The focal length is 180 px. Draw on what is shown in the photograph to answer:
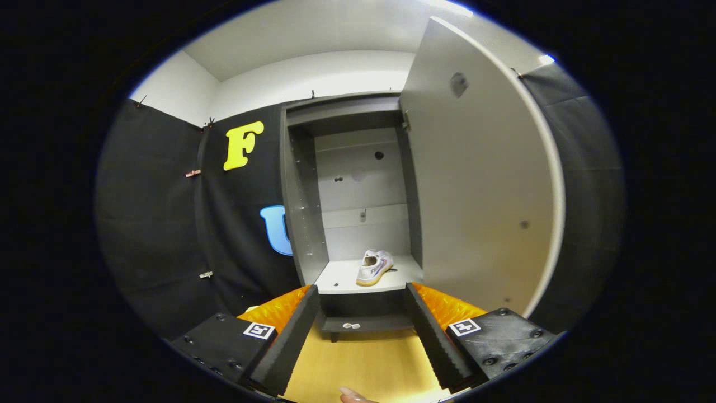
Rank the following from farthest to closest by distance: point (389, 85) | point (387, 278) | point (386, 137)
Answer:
point (389, 85), point (386, 137), point (387, 278)

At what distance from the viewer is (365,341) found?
49.9cm

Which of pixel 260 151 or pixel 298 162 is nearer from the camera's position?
pixel 298 162

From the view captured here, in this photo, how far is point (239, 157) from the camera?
0.778m

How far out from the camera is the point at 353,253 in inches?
29.85

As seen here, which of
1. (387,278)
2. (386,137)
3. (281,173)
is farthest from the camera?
(386,137)

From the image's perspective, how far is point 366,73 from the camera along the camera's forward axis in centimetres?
83.9

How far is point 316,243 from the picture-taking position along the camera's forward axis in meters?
0.619

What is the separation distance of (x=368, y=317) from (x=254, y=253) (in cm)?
65.5

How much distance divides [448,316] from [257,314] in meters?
0.120

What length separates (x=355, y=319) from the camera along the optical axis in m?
0.518

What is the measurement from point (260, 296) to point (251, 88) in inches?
58.14

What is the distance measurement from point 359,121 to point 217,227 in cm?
92.5

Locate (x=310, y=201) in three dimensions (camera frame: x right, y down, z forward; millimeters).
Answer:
(-179, -28, 606)

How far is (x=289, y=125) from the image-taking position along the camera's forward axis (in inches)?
16.56

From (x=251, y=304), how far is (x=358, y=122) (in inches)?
46.33

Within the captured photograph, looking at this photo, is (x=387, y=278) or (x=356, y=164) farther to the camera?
(x=356, y=164)

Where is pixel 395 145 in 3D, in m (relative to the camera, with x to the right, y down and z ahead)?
(0.138, -0.303, 0.718)

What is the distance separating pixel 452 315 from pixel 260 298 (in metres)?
1.086

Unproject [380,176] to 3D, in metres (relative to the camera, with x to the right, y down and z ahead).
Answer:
(0.073, -0.151, 0.734)

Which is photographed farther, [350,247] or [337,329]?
[350,247]

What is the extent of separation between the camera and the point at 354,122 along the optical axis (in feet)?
1.702

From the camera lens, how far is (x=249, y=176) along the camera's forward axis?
791 mm
